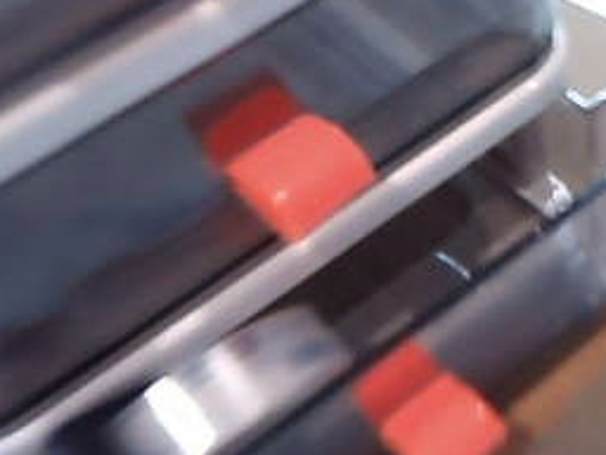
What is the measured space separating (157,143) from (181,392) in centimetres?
4.2

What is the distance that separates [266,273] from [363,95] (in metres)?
0.031

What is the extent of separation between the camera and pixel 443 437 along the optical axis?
0.184 metres

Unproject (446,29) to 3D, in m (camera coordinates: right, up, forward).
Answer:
(0.023, 0.032, 0.169)

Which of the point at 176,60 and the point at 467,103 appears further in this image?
the point at 467,103

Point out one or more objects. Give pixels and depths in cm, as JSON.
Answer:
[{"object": "drawer", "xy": [420, 304], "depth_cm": 18.8}]

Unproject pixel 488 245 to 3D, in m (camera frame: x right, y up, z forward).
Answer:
(0.033, -0.003, 0.193)

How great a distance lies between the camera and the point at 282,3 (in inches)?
5.55

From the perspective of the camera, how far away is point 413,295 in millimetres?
189

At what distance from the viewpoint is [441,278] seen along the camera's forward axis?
191 mm

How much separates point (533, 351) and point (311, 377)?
58mm

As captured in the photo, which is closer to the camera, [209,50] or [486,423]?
[209,50]

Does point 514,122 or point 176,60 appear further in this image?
point 514,122

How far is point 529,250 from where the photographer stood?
19.2 centimetres

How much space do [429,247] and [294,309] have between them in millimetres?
30

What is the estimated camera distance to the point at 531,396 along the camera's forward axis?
8.41 inches

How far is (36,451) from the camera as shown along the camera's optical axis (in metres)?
0.167

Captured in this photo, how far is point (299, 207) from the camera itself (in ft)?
0.515
